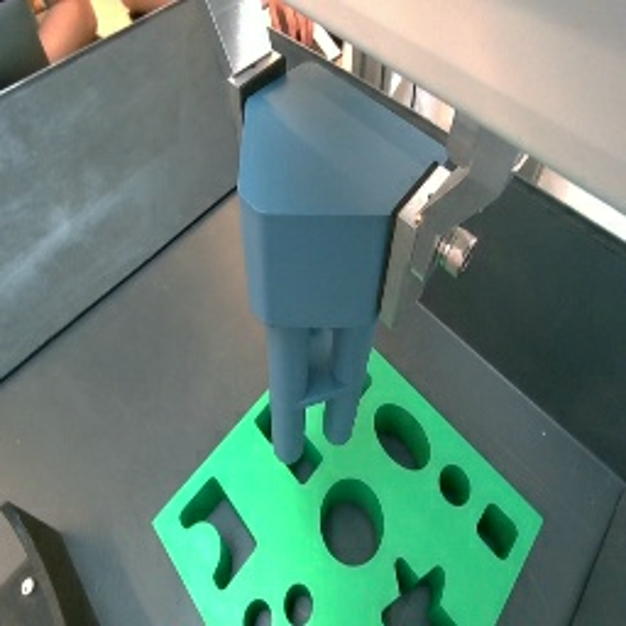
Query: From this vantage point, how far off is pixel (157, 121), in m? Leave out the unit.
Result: 0.512
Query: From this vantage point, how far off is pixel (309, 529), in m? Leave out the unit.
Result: 0.311
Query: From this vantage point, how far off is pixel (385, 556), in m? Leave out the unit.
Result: 0.300
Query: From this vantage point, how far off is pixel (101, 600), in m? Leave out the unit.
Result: 0.335
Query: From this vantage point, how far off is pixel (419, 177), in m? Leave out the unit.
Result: 0.128
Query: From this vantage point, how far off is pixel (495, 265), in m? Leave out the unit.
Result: 0.381
